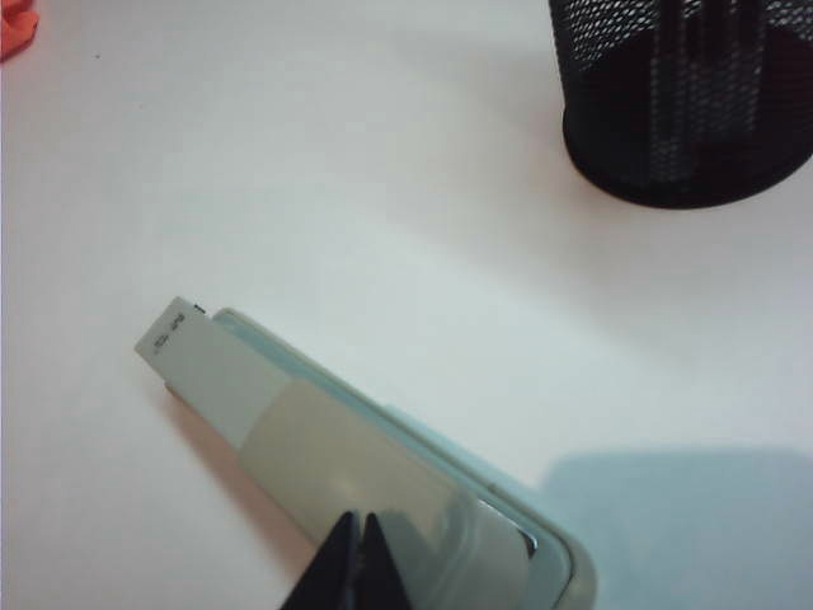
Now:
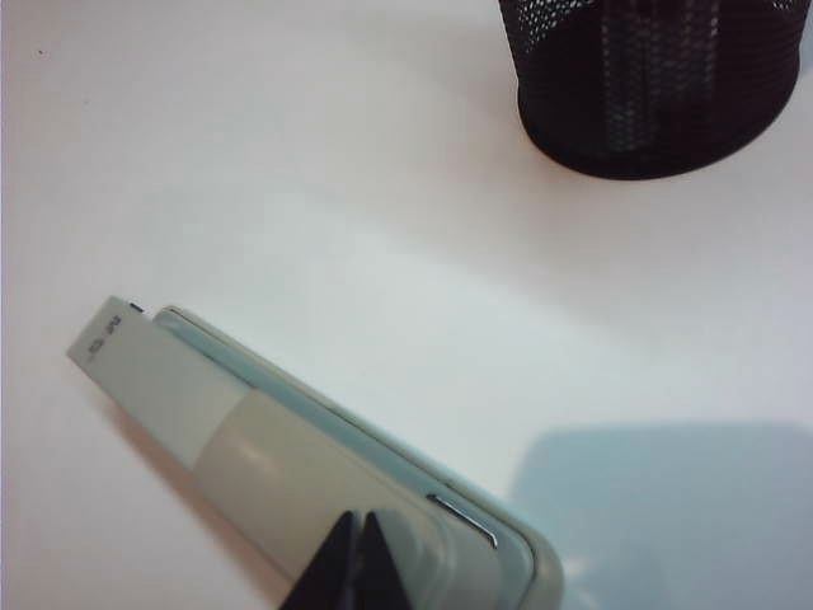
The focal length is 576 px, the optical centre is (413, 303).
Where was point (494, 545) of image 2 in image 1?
[533, 546]
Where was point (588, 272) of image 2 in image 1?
[626, 295]
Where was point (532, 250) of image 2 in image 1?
[573, 271]
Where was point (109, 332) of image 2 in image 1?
[173, 328]
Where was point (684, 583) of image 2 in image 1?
[710, 590]
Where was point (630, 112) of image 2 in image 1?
[673, 146]
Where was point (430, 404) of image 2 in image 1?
[471, 412]
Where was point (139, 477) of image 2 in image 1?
[189, 467]
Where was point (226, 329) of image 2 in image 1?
[275, 331]
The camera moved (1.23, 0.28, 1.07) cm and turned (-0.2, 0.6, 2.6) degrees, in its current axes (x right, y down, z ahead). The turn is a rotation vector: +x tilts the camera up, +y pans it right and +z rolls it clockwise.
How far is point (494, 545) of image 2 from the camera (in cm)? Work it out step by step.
In image 1: (533, 546)
Lens distortion: small
Without the rotation = (533, 546) rotated by (0.2, -0.6, -2.6) degrees = (537, 538)
Parallax in x = 537 - 494 = 43 px
Pixels from centre = 537 - 413 = 124 px
Depth = (focal length · move right - pixels from centre · move ahead) / parallax = (576 · 1.23 - 124 · 1.07) / 43 = (708.48 - 132.68) / 43 = 575.8 / 43 = 13.4 cm
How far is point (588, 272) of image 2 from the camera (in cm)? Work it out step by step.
In image 1: (626, 295)
Lens distortion: small
Without the rotation = (626, 295) rotated by (0.2, -0.6, -2.6) degrees = (619, 284)
Parallax in x = 619 - 588 = 31 px
Pixels from centre = 619 - 413 = 206 px
Depth = (focal length · move right - pixels from centre · move ahead) / parallax = (576 · 1.23 - 206 · 1.07) / 31 = (708.48 - 220.42) / 31 = 488.06 / 31 = 15.7 cm
